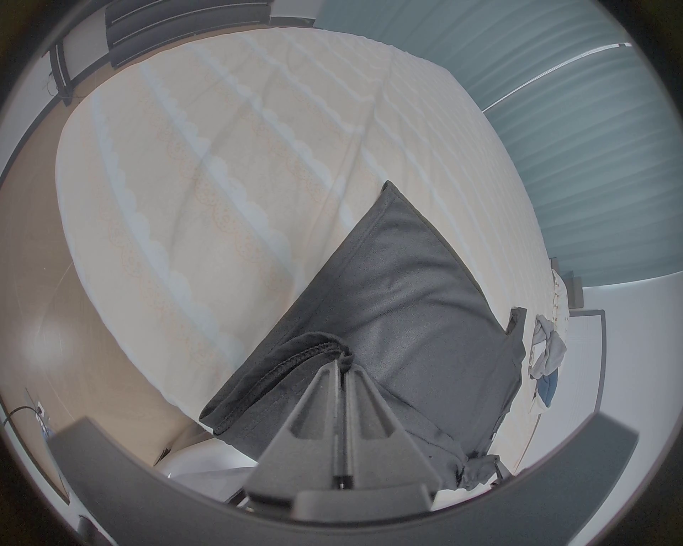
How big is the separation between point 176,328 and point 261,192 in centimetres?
12.2

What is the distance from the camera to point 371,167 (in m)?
0.19

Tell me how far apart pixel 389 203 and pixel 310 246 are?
3.95 inches

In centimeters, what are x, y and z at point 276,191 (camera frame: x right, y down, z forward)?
(-5.3, -6.9, 14.3)

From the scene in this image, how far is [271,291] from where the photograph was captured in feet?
0.44

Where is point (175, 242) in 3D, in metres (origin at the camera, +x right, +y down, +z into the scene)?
(-0.120, -0.022, 0.105)

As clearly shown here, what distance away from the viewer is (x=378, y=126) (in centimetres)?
21.2

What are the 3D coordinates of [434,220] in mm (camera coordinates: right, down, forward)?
(129, -72, 230)

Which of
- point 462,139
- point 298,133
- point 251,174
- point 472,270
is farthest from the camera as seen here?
point 462,139

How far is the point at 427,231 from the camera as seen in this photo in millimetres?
207

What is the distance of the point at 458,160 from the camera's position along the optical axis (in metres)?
0.30

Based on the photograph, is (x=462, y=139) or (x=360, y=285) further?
(x=462, y=139)

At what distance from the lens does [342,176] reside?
17.2cm

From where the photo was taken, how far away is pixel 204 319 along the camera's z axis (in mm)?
110

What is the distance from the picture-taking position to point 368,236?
17.3cm

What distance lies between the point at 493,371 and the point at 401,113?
0.50m

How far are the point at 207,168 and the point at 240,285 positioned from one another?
10.2 cm

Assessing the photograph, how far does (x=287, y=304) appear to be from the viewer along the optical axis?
137mm

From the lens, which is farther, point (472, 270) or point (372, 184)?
point (472, 270)

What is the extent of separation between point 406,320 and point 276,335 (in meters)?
0.12

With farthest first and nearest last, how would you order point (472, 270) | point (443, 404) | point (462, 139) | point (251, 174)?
1. point (462, 139)
2. point (472, 270)
3. point (443, 404)
4. point (251, 174)

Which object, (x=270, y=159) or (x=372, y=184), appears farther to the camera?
(x=372, y=184)

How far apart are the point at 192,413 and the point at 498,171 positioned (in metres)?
0.88
